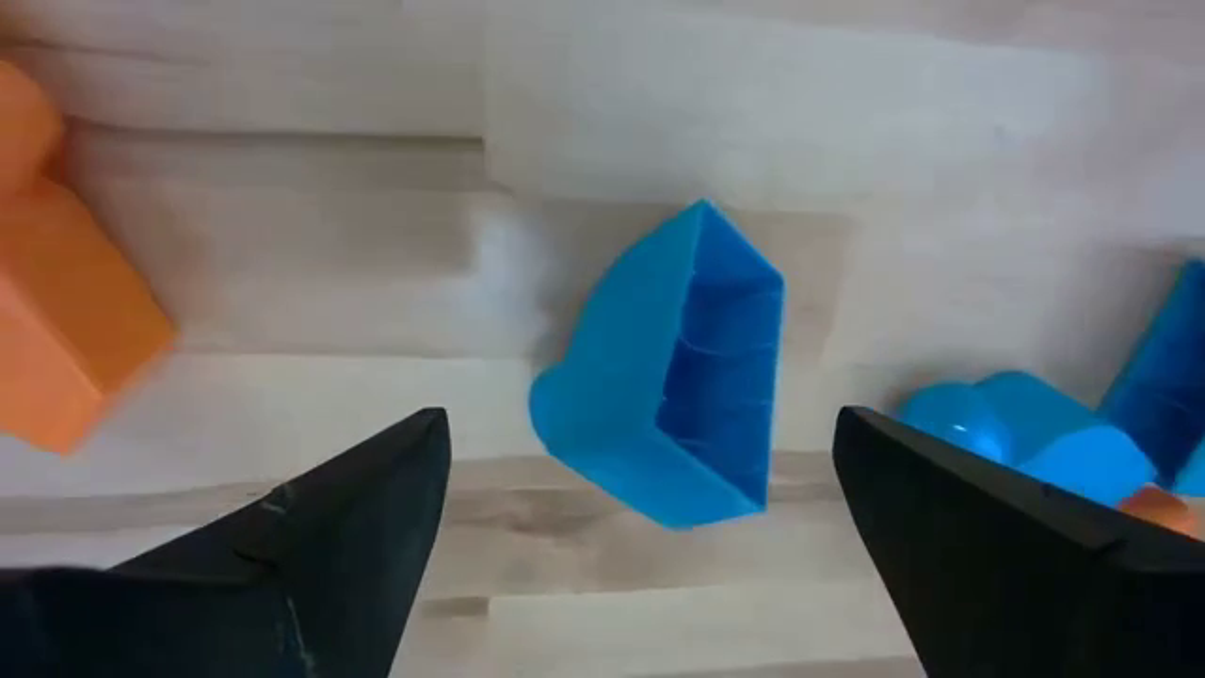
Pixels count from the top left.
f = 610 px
Query: If a plate must go to the right of both the hollow blue block at pixel 650,403 and the orange block at pixel 85,328 in the image, which one must it go beside, the orange block at pixel 85,328 or the hollow blue block at pixel 650,403?
Result: the hollow blue block
Query: Suppose the image were accidentally flipped top-to-bottom. On which side of centre would the blue rounded block at pixel 1006,417 then be, right or left?
Result: right
Query: Suppose a toy car drives from the blue rounded block at pixel 1006,417 straight to the photo's left side. Does it have to cross the middle of the photo?
Result: yes
Query: By the rule that equal-sized things look smaller with distance, which of two equal-sized objects at these positions would seem smallest, the hollow blue block at pixel 650,403 or the blue rounded block at pixel 1006,417?
Result: the blue rounded block
Query: If a point cloud filter discards everything beyond a cutoff distance, which of the hollow blue block at pixel 650,403 or the blue rounded block at pixel 1006,417 could survive while the other is cut?
Result: the hollow blue block
Query: Facing the camera, which way do I nudge the hollow blue block at pixel 650,403 so it gets nearer the orange block at pixel 85,328, my right or left?
Result: right
